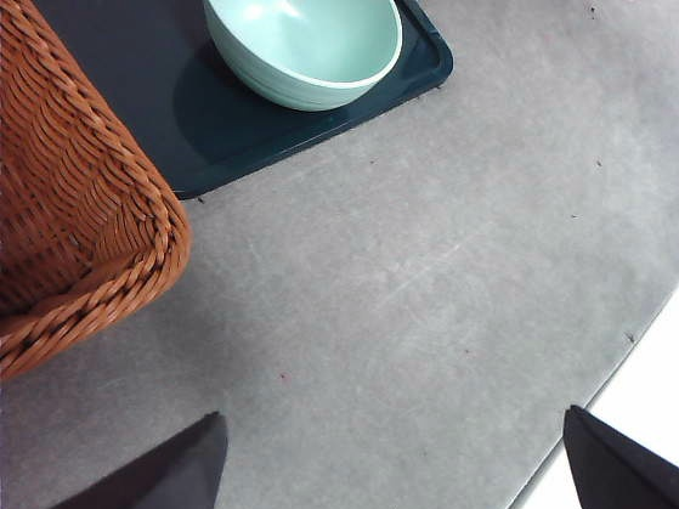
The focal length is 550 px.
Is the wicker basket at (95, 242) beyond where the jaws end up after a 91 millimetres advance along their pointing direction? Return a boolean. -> true
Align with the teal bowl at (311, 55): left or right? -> left
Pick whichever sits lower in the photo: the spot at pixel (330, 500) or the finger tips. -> the spot at pixel (330, 500)
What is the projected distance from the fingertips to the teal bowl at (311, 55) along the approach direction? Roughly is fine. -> 307 millimetres
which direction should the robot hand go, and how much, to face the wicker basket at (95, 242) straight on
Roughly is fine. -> left by 144 millimetres and up by 1 millimetre
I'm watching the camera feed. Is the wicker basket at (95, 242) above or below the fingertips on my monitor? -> above
